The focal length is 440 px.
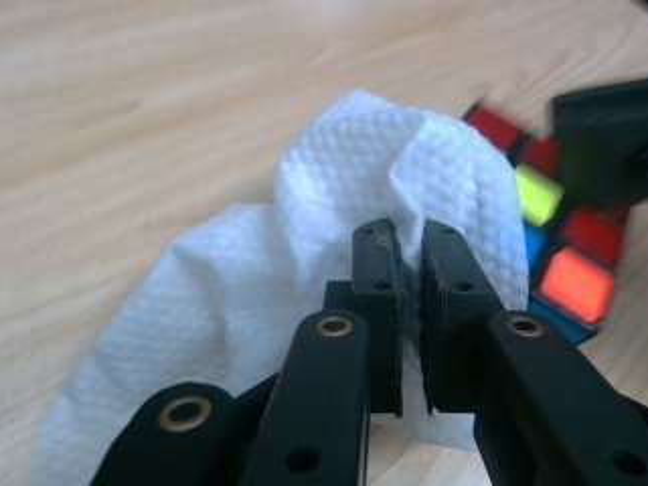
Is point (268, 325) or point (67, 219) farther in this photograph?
point (67, 219)

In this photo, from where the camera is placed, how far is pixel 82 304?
0.14 m

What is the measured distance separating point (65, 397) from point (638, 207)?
24.1cm

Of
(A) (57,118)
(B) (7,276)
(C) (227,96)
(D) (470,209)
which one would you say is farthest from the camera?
(C) (227,96)

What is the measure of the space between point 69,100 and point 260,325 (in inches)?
5.40

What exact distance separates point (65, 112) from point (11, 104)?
0.02 meters

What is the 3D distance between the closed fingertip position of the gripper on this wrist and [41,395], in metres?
0.10

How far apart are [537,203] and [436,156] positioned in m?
0.04

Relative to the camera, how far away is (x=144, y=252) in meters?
0.15

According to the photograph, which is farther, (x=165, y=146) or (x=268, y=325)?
(x=165, y=146)

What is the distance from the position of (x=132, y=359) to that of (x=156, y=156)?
0.09 metres

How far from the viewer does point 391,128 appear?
9.4 centimetres

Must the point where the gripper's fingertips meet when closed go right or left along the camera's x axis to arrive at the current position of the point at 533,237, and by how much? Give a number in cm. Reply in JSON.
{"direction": "right", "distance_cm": 3.5}

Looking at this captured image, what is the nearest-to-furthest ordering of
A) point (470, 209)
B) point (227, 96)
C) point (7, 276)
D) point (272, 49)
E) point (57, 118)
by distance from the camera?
point (470, 209), point (7, 276), point (57, 118), point (227, 96), point (272, 49)

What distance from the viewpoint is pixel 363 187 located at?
0.311ft

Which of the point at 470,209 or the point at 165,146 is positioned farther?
the point at 165,146

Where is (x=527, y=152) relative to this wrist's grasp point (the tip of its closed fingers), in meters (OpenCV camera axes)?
(0.039, -0.033, 0.010)

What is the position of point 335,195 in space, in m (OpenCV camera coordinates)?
(0.003, -0.010, 0.096)

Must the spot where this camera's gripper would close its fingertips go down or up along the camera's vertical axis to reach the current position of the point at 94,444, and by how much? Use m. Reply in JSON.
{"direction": "down", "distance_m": 0.041}

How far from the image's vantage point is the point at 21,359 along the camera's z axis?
12.7 cm

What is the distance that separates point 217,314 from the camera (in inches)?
4.26

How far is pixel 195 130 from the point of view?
0.600ft

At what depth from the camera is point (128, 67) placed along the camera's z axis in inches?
7.73

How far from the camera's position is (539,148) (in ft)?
0.40

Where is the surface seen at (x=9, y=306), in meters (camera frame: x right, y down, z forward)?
(-0.091, 0.019, 0.134)

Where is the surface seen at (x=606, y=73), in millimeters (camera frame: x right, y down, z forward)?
(181, -108, 264)

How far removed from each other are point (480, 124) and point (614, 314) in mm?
102
